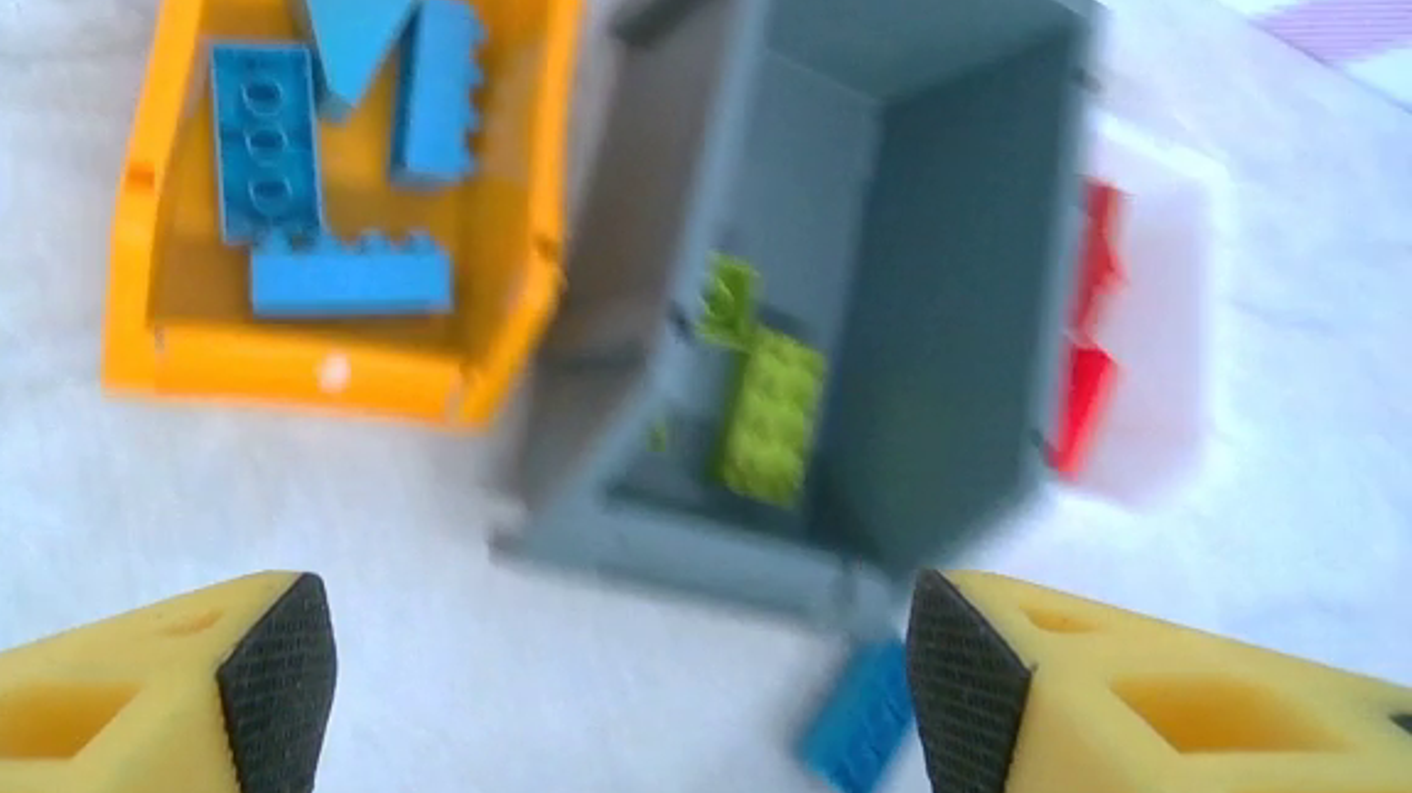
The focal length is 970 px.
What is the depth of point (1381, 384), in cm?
61.3
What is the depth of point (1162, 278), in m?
0.450
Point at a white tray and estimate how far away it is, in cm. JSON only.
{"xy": [1167, 379], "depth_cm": 43.6}
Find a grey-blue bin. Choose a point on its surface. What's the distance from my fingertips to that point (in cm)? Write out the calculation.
Where the fingertips would meet: at (620, 623), depth ≈ 9.3 cm
Grey-blue bin: at (651, 256), depth ≈ 29.3 cm
Ahead = object depth - fingertip depth = 29.3 - 9.3 = 20.0 cm
Right of the fingertips ≈ 1.1 cm
Down from the fingertips ≈ -3.6 cm
Distance = √(ahead² + right² + down²) = √(20.0² + 1.1² + (-3.6)²) = 20.4 cm
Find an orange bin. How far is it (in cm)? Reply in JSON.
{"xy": [332, 374], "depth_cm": 29.7}
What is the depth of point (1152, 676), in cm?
6.8
